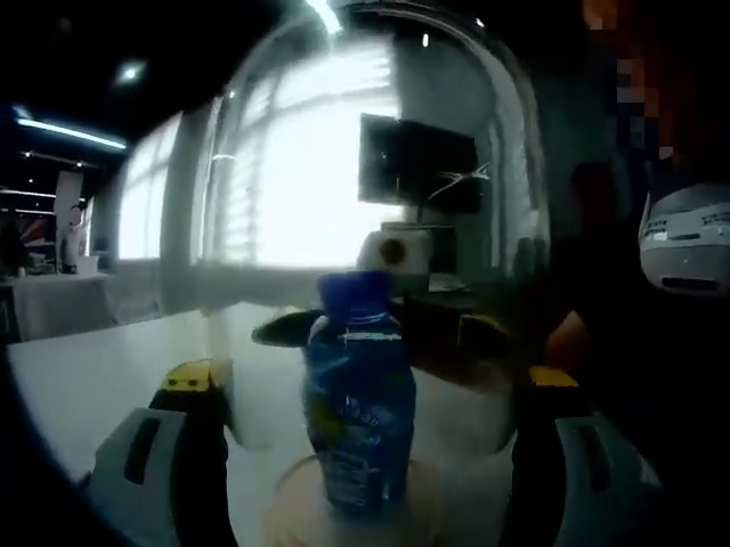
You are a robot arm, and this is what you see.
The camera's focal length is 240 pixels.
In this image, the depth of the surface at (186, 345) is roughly 18.4 inches.
